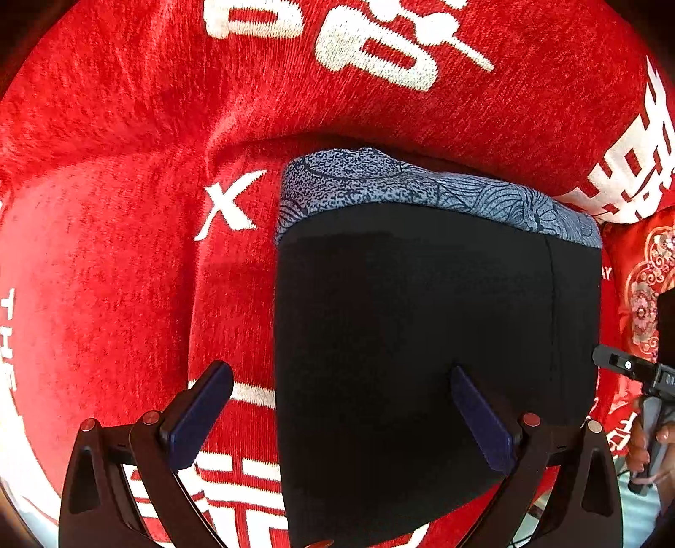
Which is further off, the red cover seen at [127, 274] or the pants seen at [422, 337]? The red cover
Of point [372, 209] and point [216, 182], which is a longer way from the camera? Point [216, 182]
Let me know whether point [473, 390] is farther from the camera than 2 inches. Yes
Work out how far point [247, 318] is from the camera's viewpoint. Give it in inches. 7.0 inches
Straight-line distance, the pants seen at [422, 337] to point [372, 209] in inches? 2.5 inches
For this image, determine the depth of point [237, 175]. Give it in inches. 7.6 inches
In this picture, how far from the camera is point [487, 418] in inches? 2.8 inches
